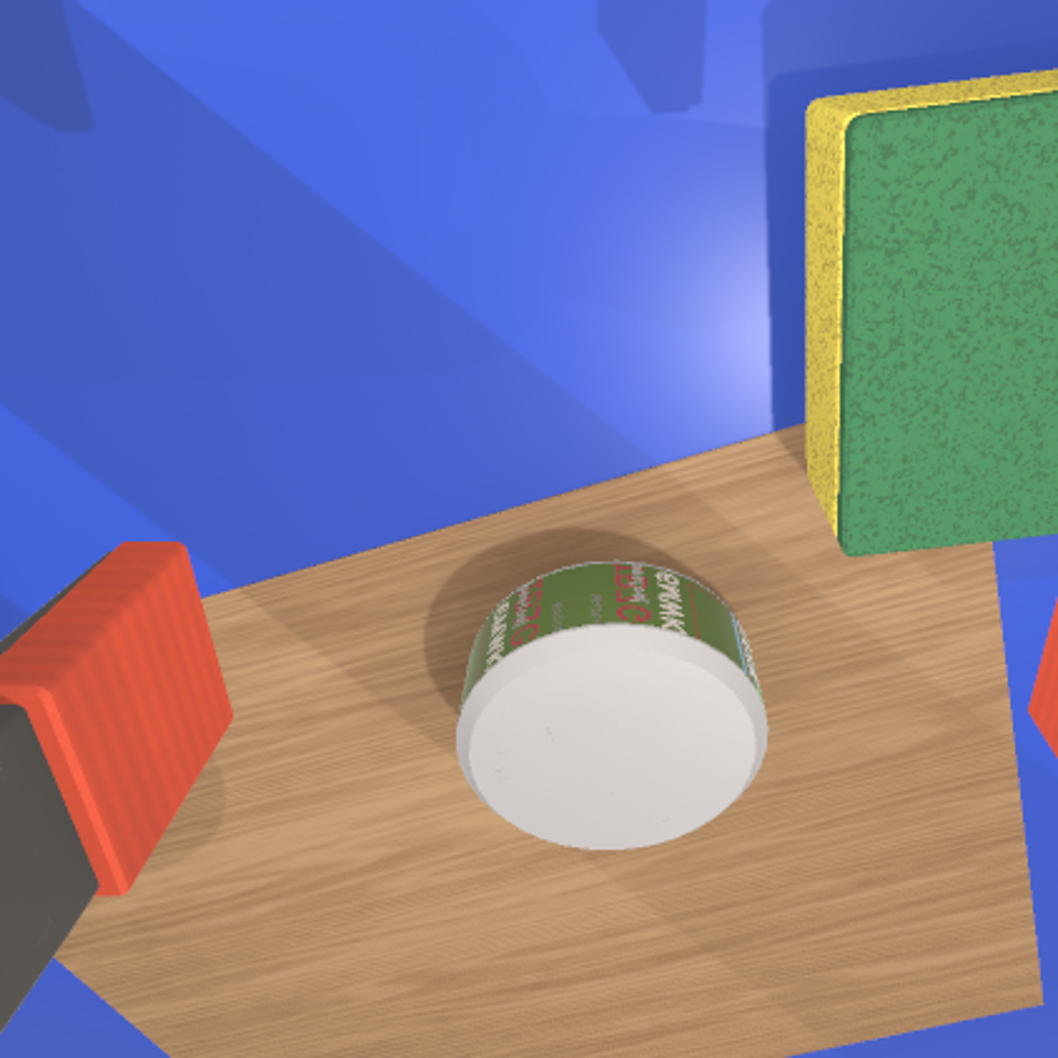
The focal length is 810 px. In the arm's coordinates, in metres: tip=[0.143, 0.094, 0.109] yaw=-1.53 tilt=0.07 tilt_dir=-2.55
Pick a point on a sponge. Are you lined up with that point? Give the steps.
Sponge: pixel (984, 299)
Spot straight below the gripper: (609, 305)
Gap right in the image ≈ 0.073 m
Gap up in the image ≈ 0.012 m
Image right, in the arm's axes = (cos(yaw), sin(yaw)) = (cos(-1.53), sin(-1.53)) = (0.041, -0.999)
Image up, in the arm's axes = (-sin(yaw), cos(yaw)) = (0.999, 0.041)
Move = gap right * image right + gap up * image up = 0.073 * (0.041, -0.999) + 0.012 * (0.999, 0.041) = (0.015, -0.072) m
New position = tip + move = (0.143, 0.094) + (0.015, -0.072) = (0.158, 0.022) m
Length of the move = sqrt(0.015^2 + (-0.072)^2) = 0.074 m
Lined up (within 0.02 m)? 0.074 >= 0.02, so no
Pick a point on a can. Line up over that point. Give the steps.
Can: pixel (610, 708)
Spot straight below the gripper: (609, 305)
Gap right in the image ≈ -0.002 m
Gap up in the image ≈ -0.096 m
Image right, in the arm's axes = (cos(yaw), sin(yaw)) = (cos(-1.53), sin(-1.53)) = (0.041, -0.999)
Image up, in the arm's axes = (-sin(yaw), cos(yaw)) = (0.999, 0.041)
Move = gap right * image right + gap up * image up = -0.002 * (0.041, -0.999) + (-0.096) * (0.999, 0.041) = (-0.096, -0.002) m
New position = tip + move = (0.143, 0.094) + (-0.096, -0.002) = (0.047, 0.092) m
Length of the move = sqrt((-0.096)^2 + (-0.002)^2) = 0.096 m
Lined up to begin with (within 0.02 m)? 0.096 >= 0.02, so no
